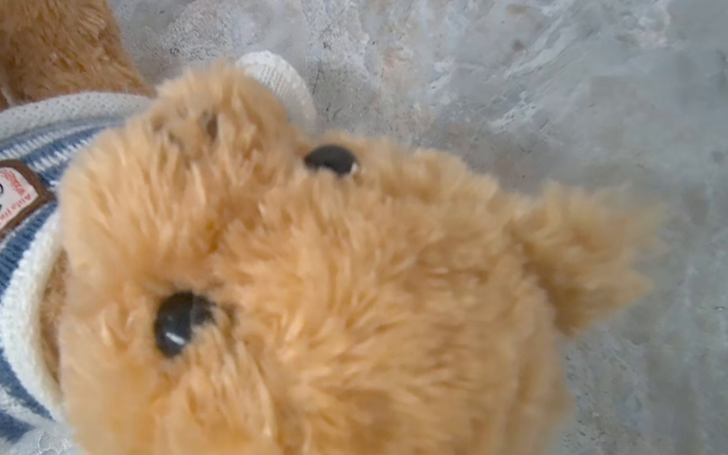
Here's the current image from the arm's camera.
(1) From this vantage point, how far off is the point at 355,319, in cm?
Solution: Close to 6.6 cm.
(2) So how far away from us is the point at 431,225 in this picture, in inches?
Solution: Roughly 3.2 in from the viewpoint.
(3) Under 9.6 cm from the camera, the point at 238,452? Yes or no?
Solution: Yes.
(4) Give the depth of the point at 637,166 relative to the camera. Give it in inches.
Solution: About 8.4 in from the camera.
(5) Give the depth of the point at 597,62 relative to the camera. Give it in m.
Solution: Approximately 0.231 m.
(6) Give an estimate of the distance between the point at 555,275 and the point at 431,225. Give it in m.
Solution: 0.030 m or so.
